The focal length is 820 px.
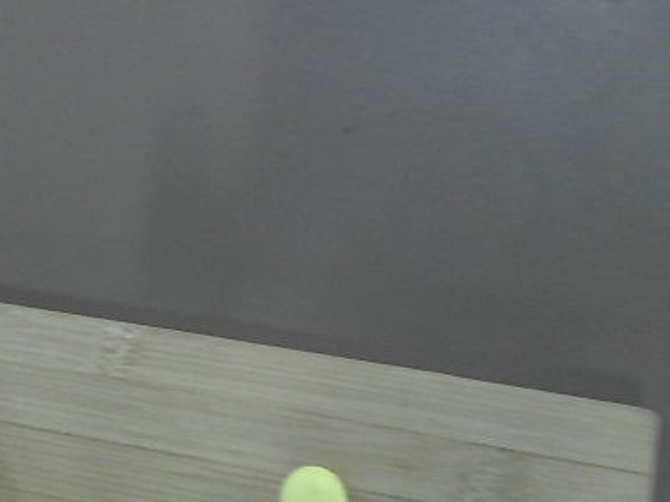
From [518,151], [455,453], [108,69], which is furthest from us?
[108,69]

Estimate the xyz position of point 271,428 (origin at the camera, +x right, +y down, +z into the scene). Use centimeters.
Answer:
(-2.2, 6.2, 28.6)

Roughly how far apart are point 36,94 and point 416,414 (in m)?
0.198

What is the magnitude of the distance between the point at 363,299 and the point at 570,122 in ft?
0.329

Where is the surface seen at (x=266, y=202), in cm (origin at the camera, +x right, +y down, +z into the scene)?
(-2.7, -1.9, 31.4)

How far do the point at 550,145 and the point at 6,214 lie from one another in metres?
0.214

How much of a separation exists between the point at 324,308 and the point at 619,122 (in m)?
0.128

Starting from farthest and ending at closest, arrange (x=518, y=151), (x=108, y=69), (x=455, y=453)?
(x=108, y=69), (x=518, y=151), (x=455, y=453)

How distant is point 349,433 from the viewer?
0.283 m

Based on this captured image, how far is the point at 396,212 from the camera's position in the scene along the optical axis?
308 millimetres

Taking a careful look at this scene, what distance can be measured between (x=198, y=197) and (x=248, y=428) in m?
0.091

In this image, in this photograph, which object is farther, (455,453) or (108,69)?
(108,69)

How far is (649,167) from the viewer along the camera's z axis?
0.984 feet

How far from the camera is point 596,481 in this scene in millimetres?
274

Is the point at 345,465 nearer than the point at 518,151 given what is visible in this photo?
Yes

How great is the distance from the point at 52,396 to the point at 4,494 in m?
0.039

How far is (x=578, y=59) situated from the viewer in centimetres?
30.7

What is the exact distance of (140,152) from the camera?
0.321m

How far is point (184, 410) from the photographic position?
0.951ft

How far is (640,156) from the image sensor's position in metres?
0.301

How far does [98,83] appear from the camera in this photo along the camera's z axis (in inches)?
12.84

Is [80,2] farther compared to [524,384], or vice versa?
[80,2]

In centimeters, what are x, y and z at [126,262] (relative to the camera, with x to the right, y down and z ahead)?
(-8.2, 0.4, 31.7)
